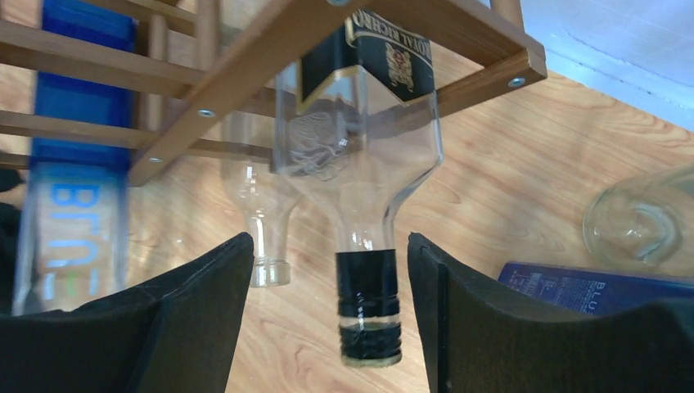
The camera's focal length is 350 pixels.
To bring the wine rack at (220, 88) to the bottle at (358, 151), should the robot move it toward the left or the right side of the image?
right

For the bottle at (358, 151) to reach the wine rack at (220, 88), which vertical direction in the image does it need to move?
up

